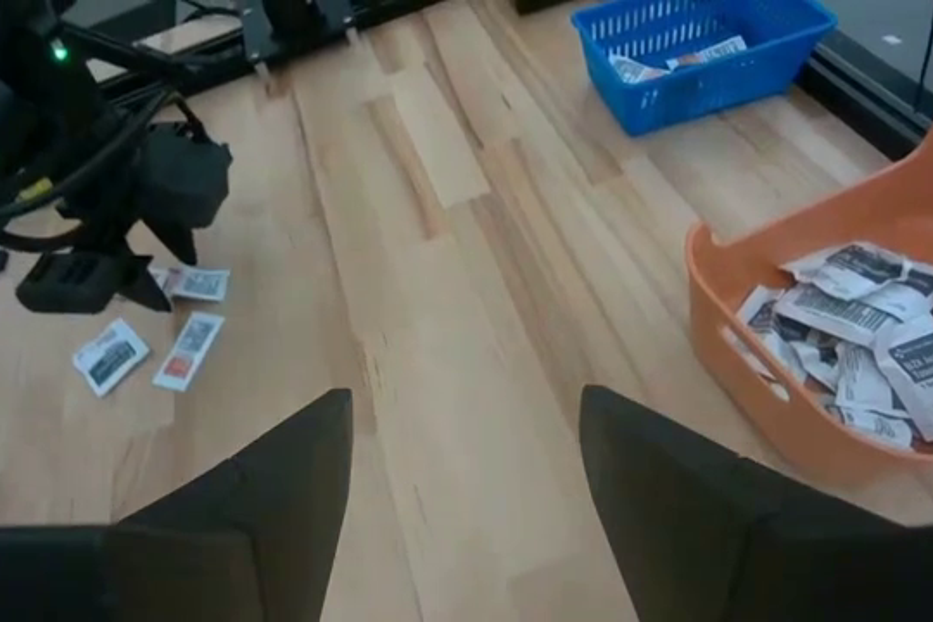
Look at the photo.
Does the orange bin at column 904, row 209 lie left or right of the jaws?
right

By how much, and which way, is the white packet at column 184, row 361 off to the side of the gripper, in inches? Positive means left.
7.4

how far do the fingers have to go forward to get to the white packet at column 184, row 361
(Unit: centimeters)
28.4

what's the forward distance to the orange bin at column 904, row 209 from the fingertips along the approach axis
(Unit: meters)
0.243

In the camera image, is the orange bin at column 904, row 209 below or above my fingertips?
above

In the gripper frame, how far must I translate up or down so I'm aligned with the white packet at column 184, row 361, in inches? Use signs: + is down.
4.9

